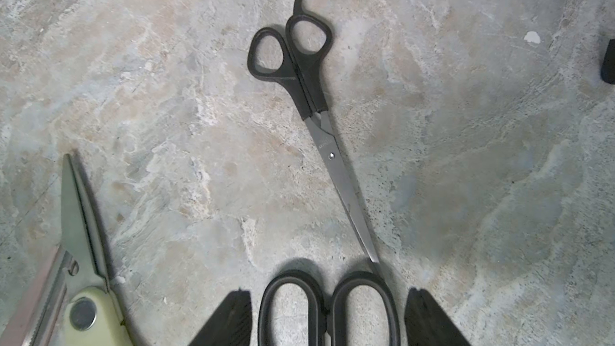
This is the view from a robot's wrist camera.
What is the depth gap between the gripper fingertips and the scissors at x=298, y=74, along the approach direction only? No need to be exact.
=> About 5 in
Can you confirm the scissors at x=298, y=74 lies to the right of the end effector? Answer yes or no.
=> No
